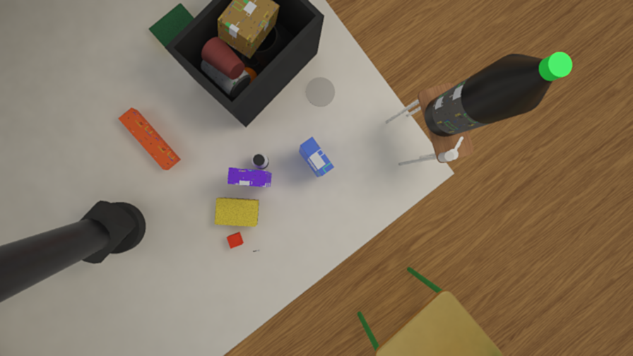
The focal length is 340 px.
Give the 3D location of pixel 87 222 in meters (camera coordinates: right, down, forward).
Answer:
(-0.513, 0.099, 0.753)

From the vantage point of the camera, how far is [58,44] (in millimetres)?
930

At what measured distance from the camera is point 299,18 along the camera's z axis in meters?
0.84

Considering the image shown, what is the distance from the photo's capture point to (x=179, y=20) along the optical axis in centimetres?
92.6

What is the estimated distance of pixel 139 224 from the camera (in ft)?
2.96

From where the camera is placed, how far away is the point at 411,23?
1960 mm

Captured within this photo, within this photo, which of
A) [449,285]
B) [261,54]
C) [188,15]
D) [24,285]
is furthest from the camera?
[449,285]

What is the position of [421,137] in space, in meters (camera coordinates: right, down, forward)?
(0.311, -0.120, 0.998)

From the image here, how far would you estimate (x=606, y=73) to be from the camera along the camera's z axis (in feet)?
6.70

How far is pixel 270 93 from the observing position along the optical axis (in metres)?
0.90

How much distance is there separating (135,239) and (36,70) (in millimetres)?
541

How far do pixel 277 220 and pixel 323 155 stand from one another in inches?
10.52

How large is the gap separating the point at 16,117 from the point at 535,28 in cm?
250.0

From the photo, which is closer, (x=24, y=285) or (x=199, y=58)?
(x=24, y=285)

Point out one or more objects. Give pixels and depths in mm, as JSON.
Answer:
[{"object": "box", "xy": [247, 24], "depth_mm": 729}, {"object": "coaster", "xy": [320, 92], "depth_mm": 975}, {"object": "cube", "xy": [234, 240], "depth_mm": 921}, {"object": "bottle", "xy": [260, 161], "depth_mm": 872}]

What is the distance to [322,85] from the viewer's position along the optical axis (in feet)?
3.20

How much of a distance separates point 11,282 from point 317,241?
2.154 ft

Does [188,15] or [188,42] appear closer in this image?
[188,42]
